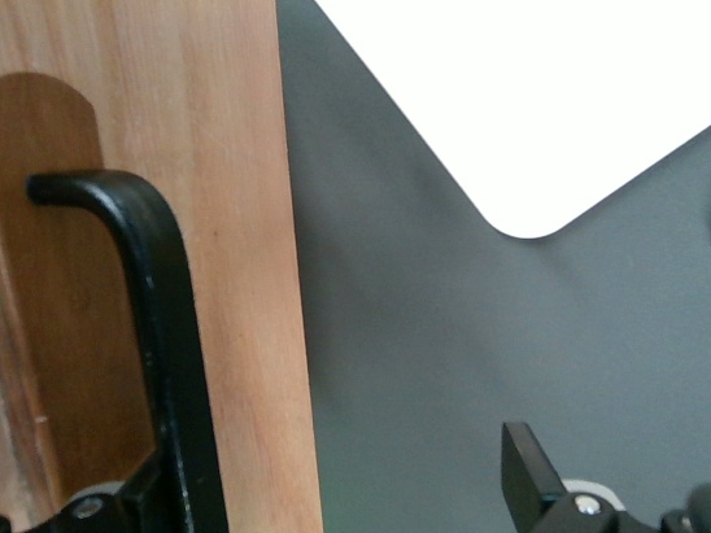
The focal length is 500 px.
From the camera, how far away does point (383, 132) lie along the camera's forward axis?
358 millimetres

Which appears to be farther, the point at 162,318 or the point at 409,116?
the point at 409,116

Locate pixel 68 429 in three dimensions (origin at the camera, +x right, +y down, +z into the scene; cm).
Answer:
(-7.1, 4.1, 12.8)

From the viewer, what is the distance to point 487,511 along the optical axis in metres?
0.41

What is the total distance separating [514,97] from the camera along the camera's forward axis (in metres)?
0.31

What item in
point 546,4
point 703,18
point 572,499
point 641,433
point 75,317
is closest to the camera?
point 572,499

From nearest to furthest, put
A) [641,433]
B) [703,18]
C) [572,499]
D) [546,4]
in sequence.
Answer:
[572,499] < [703,18] < [546,4] < [641,433]

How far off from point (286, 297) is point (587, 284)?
0.683 feet

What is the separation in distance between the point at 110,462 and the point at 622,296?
0.30 m

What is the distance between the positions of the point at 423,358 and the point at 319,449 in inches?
6.03

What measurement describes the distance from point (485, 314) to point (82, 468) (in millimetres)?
283

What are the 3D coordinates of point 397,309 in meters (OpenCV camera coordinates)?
(0.034, 0.033, 0.393)

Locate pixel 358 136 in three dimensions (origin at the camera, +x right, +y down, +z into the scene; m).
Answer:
(0.003, -0.096, 0.367)

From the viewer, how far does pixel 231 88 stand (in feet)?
0.64

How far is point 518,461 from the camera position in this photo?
0.12 m

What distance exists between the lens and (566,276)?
328 mm

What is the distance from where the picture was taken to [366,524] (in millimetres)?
471

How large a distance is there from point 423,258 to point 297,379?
167mm

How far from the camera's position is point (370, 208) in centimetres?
37.9

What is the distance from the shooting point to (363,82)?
0.35 metres

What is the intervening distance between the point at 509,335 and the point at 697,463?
0.487 ft

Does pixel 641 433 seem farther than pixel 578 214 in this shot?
Yes

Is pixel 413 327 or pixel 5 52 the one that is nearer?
pixel 5 52
